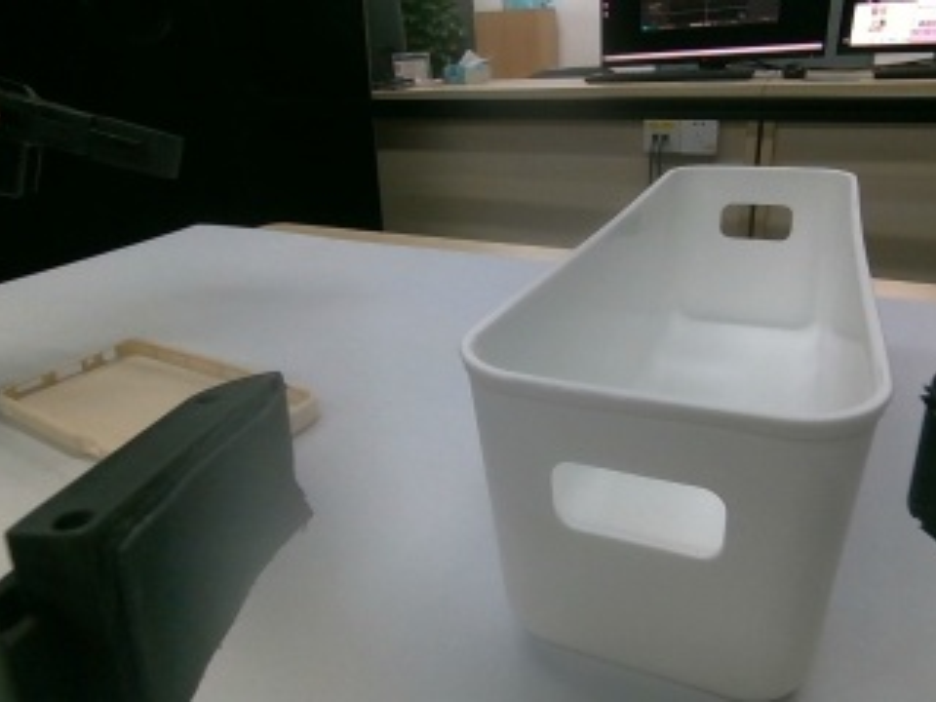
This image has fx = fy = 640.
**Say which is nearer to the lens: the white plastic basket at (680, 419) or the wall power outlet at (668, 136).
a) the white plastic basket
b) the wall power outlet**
a)

